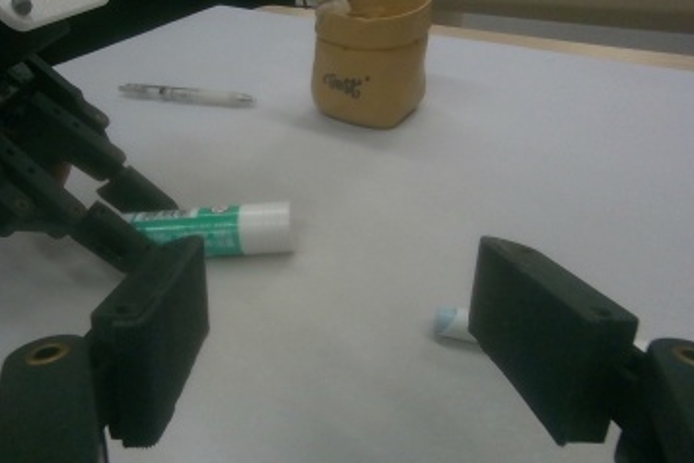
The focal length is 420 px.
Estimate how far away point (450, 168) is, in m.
0.269
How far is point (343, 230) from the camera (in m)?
0.233
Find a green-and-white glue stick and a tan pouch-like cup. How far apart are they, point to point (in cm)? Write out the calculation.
Green-and-white glue stick: at (242, 228), depth ≈ 21.0 cm
Tan pouch-like cup: at (372, 39), depth ≈ 26.7 cm
Gap across the image ≈ 14.1 cm
Depth gap = 26.7 − 21.0 = 5.7 cm
Straight-line distance = √(gap across the image² + depth gap²) = √(14.1² + 5.7²) = 15.2 cm
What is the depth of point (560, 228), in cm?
21.9
